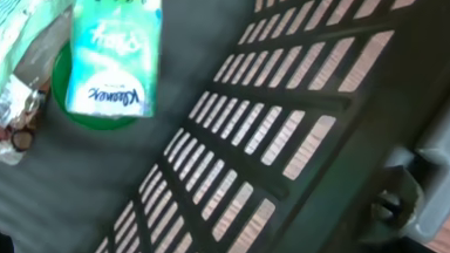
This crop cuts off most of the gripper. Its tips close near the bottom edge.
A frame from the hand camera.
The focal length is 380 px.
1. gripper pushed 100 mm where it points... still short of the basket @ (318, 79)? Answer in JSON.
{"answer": false}
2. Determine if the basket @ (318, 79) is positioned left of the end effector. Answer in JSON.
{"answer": false}
